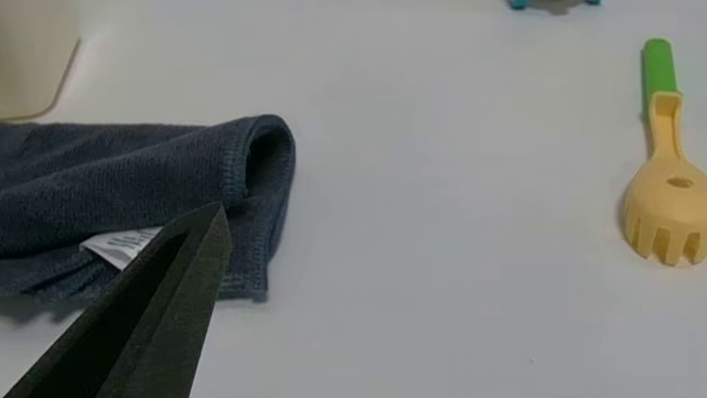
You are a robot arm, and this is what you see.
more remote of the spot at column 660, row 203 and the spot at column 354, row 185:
the spot at column 354, row 185
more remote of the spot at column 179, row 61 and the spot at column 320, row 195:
the spot at column 179, row 61
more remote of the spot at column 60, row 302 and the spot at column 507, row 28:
the spot at column 507, row 28
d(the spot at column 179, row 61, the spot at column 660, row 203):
0.291 meters
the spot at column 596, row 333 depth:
0.252 meters
